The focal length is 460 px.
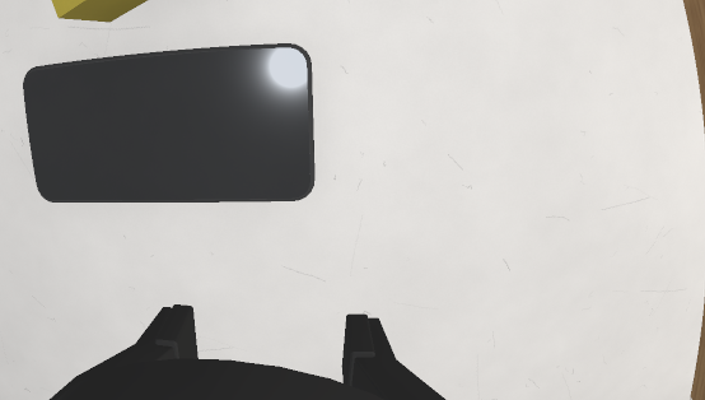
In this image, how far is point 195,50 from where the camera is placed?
7.45 inches

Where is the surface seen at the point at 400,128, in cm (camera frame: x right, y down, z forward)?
(2.3, -3.4, 21.4)

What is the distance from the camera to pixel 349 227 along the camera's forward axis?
9.00 inches

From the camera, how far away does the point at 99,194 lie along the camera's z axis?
0.207 metres

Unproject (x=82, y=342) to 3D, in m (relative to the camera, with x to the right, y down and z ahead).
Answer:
(-0.170, 0.093, 0.246)

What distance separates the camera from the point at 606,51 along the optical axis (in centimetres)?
20.6

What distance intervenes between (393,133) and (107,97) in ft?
0.457

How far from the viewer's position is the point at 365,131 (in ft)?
0.701

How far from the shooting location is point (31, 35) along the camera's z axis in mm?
186

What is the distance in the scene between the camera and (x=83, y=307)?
9.34 inches

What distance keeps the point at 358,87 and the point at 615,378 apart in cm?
27.4

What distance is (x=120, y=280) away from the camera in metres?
0.232
